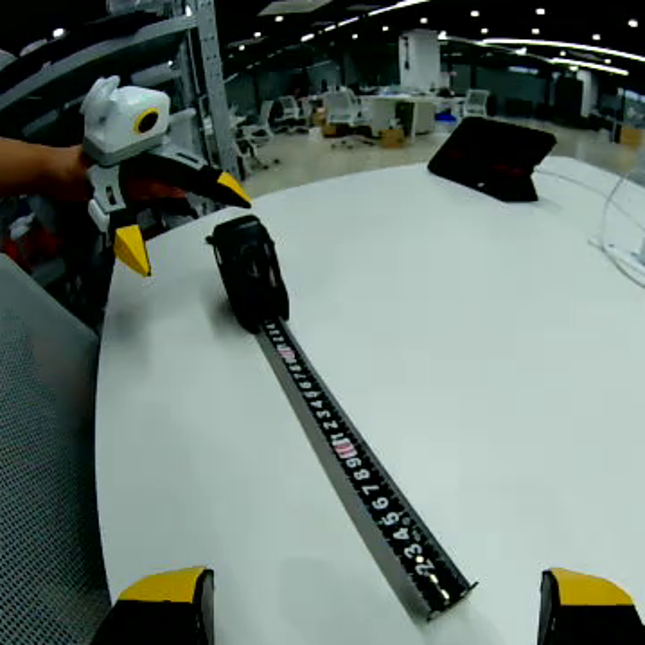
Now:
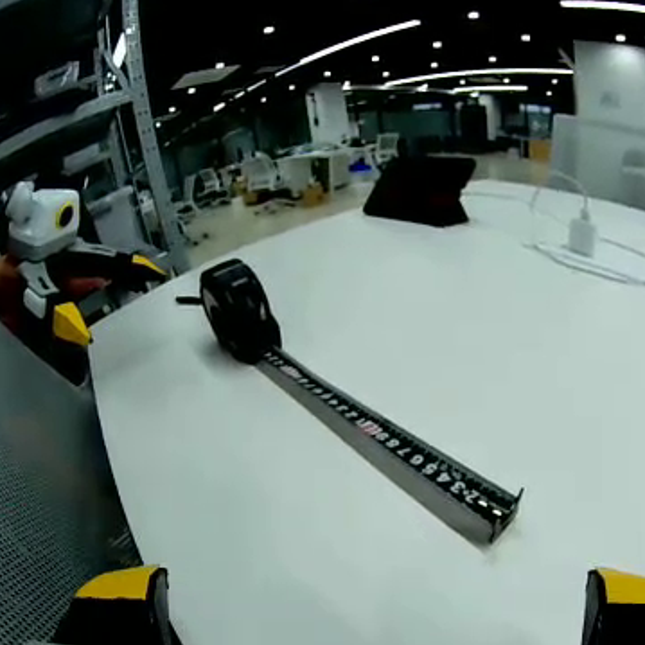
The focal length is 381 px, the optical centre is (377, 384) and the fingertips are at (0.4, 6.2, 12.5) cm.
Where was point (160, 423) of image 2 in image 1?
[149, 385]
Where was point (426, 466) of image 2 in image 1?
[388, 514]
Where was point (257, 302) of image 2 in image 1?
[265, 269]
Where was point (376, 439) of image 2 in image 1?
[345, 465]
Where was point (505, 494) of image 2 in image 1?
[460, 578]
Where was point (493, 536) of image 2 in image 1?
[432, 617]
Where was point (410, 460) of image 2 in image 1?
[372, 502]
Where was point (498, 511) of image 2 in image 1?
[446, 593]
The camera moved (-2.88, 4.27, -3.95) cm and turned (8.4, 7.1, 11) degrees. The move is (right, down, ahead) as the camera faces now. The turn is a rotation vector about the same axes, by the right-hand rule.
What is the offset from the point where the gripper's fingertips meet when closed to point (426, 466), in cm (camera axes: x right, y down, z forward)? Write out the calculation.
Same point in image 1: (388, 514)
Lens distortion: small
Corrected for the turn = (388, 514) rotated by (-8.4, -7.1, -11) degrees = (372, 580)
Disparity in y = 580 - 466 = 114 px
Pixels from centre = 580 - 384 = 196 px
Depth = (focal length × move down - pixels from centre × move ahead) / disparity = (381 × 4.27 - 196 × (-3.95)) / 114 = (1626.87 - (-774.2)) / 114 = 2401.07 / 114 = 21.1 cm
Right of the camera ≈ 2.8 cm
Down from the camera ≈ 4.7 cm
Offset = (right, down, depth) - fingertips = (2.8, 4.7, 21.1) - (0.4, 6.2, 12.5) = (2.4, -1.5, 8.6) cm
If I closed now, would that point be between the fingertips? no
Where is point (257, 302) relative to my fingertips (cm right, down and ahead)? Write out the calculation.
Same point in image 1: (265, 269)
Lens distortion: small
Corrected for the turn = (265, 269) rotated by (-8.4, -7.1, -11) degrees = (201, 352)
Disparity in x = 201 - 257 = -56 px
Pixels from centre = 201 - 377 = -176 px
Depth = (focal length × move right - pixels from centre × move ahead) / disparity = (381 × (-2.88) - (-176) × (-3.95)) / (-56) = (-1097.28 - 695.2) / (-56) = -1792.48 / (-56) = 32.0 cm
Right of the camera ≈ -10.6 cm
Down from the camera ≈ -7.2 cm
Offset = (right, down, depth) - fingertips = (-10.6, -7.2, 32.0) - (0.4, 6.2, 12.5) = (-11.0, -13.4, 19.5) cm
If I closed now, would that point be between the fingertips? no
